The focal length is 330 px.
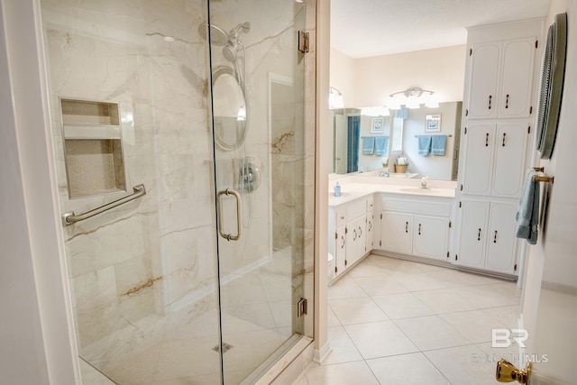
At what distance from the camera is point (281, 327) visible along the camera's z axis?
2.14 m

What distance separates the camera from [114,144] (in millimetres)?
2002

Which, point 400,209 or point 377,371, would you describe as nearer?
point 377,371

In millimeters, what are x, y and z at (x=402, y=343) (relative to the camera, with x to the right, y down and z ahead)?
(821, 1084, 2355)

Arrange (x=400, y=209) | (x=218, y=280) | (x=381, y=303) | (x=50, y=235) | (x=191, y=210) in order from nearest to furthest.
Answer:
(x=50, y=235), (x=218, y=280), (x=191, y=210), (x=381, y=303), (x=400, y=209)

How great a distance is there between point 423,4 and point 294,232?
2.18 m

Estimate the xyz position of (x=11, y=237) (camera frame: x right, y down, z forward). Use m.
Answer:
(-0.29, 0.05, 0.34)

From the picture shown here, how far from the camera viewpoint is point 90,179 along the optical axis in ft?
6.25

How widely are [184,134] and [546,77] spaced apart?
2210mm

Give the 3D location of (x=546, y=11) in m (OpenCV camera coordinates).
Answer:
(2.21, -1.55, 2.80)

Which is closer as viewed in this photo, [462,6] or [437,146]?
[462,6]

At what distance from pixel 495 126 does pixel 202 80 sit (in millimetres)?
2816

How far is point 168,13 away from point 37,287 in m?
2.28

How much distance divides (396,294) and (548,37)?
2.28 meters

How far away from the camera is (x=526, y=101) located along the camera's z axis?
308 centimetres

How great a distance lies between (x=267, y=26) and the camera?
1.99m

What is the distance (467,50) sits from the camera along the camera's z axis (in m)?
3.29

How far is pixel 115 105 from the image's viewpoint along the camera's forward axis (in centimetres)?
197

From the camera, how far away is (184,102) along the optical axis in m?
2.33

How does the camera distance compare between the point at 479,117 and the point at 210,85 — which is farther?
the point at 479,117

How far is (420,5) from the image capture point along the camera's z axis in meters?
2.71

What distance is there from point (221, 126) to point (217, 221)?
581 millimetres

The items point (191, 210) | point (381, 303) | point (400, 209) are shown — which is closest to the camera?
point (191, 210)
